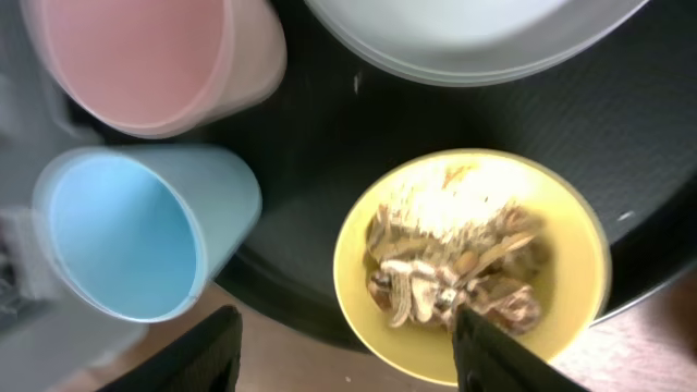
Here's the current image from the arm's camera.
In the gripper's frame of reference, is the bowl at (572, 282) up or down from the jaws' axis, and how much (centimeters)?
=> down: 3.5
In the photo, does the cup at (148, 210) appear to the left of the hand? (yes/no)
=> yes
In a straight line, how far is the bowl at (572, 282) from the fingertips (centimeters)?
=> 12.9
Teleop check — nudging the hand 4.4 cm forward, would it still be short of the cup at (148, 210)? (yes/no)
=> yes
